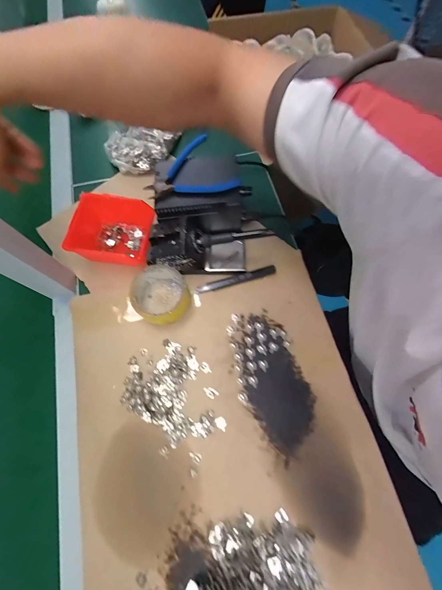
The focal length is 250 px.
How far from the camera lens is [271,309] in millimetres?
426

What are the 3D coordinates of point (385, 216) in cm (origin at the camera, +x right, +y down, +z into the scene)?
(13.0, -6.2, 20.0)

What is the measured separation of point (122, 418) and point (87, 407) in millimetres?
59

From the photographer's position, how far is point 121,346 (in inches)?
15.99

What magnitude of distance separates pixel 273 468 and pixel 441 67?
1.431 feet

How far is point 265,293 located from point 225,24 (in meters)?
1.165

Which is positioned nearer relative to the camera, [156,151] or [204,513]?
[204,513]

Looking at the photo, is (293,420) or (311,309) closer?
(293,420)

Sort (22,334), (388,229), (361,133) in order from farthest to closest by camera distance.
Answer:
(22,334), (388,229), (361,133)

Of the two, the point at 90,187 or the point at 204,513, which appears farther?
the point at 90,187

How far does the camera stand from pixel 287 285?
1.429 feet

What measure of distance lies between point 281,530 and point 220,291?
1.099ft

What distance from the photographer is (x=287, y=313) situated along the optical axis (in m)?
0.424

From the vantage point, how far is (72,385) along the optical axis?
1.281 feet

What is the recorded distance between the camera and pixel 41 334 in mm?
647

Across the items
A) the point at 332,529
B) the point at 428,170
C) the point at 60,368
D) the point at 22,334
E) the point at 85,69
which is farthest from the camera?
the point at 22,334

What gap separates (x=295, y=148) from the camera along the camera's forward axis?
225 mm

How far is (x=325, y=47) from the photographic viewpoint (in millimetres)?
1079

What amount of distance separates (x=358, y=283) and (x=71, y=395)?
436 mm

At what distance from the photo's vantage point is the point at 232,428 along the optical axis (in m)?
0.364

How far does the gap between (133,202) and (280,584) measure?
1.864 ft

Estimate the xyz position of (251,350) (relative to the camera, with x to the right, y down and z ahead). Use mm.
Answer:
(48, 88, 401)

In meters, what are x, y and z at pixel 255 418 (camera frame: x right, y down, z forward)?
(0.050, 0.180, 0.368)
